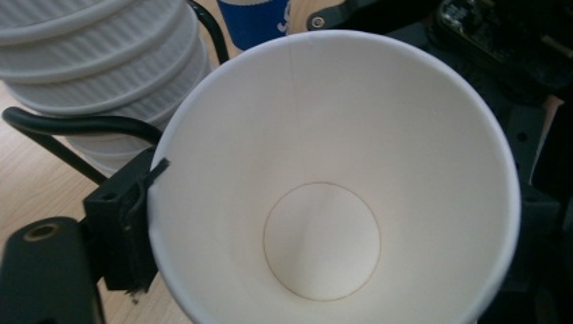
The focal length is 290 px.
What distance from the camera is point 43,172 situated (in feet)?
0.826

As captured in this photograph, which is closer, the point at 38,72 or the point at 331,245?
the point at 38,72

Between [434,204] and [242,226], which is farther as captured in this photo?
[242,226]

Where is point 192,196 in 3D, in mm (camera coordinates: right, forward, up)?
(-26, 80, -9)

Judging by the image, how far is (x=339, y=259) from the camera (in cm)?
11.2

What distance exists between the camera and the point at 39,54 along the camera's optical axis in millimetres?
85

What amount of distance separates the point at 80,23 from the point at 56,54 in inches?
0.52

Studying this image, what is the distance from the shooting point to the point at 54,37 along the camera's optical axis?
0.270 feet

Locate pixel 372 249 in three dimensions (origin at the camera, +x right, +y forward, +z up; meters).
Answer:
(0.032, 0.110, -0.033)

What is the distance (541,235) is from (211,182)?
3.27 inches

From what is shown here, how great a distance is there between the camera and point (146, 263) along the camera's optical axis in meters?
0.069

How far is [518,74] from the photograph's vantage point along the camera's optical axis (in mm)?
98

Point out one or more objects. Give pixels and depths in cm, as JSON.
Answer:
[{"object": "cup", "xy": [338, 188], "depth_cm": 12.4}]

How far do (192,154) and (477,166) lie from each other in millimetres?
71

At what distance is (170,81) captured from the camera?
0.116 m

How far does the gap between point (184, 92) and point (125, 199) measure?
0.069 meters

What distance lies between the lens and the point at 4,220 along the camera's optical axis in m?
0.229

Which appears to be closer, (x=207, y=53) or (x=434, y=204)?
(x=434, y=204)
